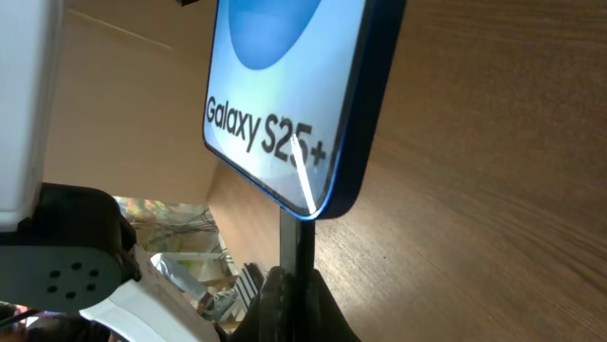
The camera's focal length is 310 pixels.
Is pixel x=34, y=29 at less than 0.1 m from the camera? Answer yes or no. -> no
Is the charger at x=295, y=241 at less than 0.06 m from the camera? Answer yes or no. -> no
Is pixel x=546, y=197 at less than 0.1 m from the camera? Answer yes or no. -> no
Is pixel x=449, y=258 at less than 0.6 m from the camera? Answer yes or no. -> yes
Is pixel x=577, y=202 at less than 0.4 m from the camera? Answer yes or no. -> yes
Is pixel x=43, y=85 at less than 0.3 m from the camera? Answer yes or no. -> yes
